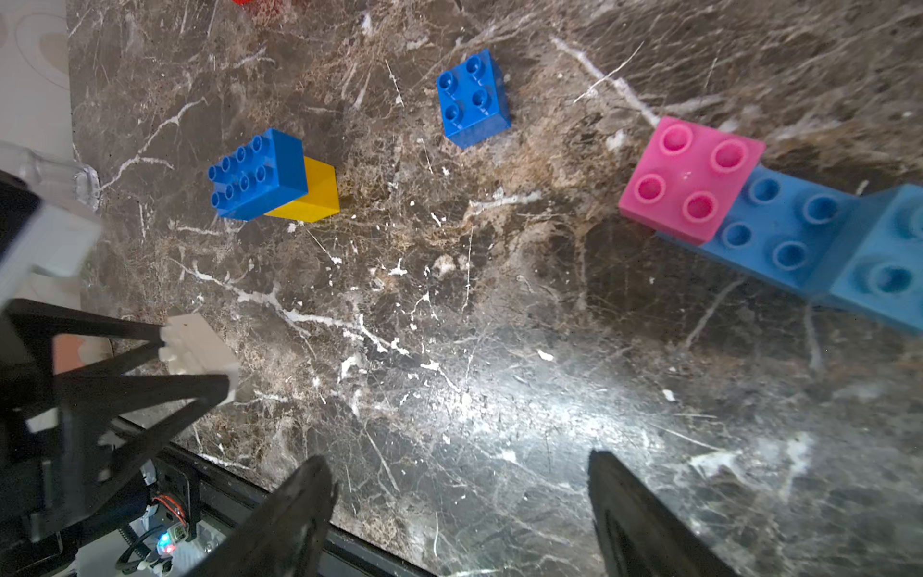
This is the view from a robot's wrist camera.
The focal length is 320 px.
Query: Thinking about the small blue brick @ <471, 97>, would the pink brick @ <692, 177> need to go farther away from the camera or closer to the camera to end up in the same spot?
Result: farther
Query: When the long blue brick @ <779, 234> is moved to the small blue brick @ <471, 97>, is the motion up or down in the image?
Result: up
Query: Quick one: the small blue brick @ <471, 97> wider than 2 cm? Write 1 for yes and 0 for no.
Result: 1
